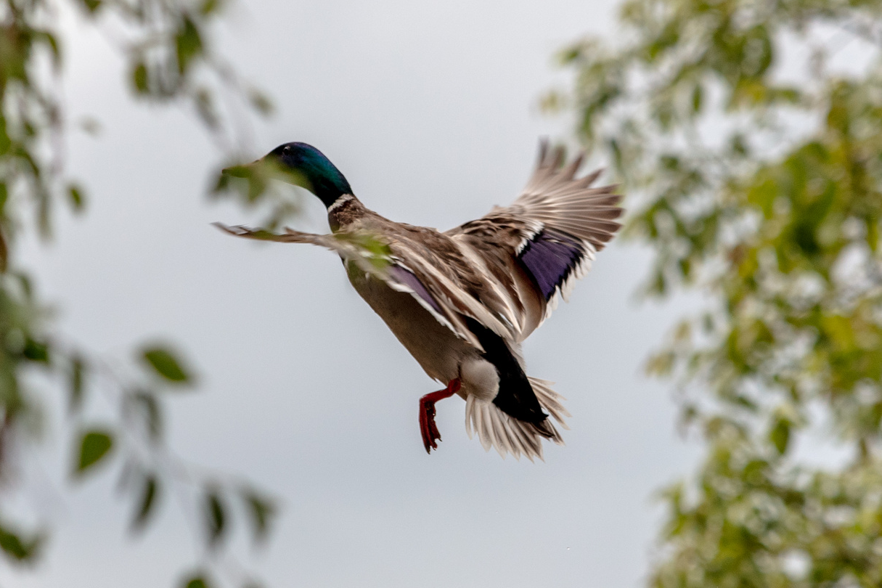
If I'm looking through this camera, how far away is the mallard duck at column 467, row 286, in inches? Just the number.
89.2

